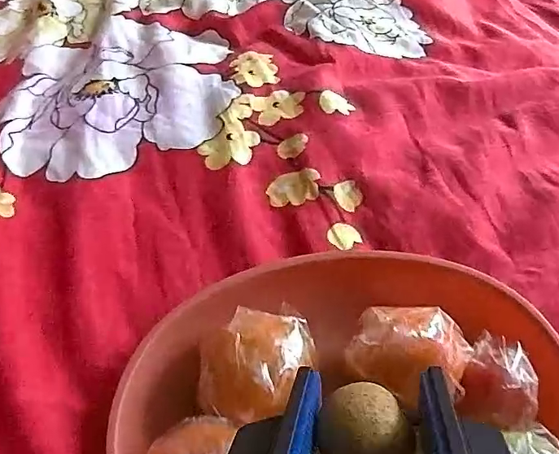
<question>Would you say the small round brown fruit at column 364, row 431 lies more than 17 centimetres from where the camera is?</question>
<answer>no</answer>
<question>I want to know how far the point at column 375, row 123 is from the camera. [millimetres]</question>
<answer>approx. 245 millimetres</answer>
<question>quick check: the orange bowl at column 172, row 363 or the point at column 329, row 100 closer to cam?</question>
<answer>the orange bowl at column 172, row 363</answer>
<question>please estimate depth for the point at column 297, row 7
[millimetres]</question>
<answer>approx. 327 millimetres</answer>
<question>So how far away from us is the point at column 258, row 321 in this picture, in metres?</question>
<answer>approx. 0.152 metres</answer>
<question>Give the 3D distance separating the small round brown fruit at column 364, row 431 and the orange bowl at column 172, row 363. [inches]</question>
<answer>approx. 3.1 inches</answer>
